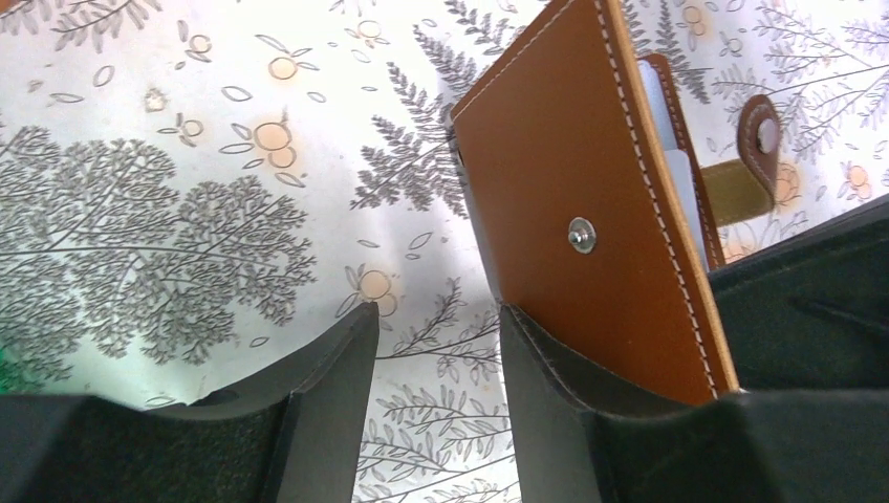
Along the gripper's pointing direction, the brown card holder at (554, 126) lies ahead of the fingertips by 1.1 centimeters.
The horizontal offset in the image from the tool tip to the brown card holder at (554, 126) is 2.8 centimeters to the right.
